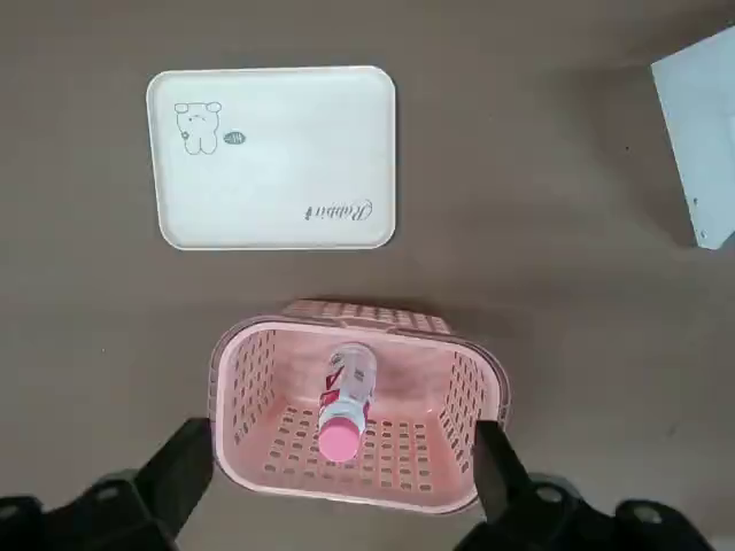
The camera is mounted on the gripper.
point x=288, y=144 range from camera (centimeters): 56.2
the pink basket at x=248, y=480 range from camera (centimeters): 47.8
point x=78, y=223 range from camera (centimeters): 59.4
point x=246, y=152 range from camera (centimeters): 56.6
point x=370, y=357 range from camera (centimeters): 57.8
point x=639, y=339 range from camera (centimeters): 59.8
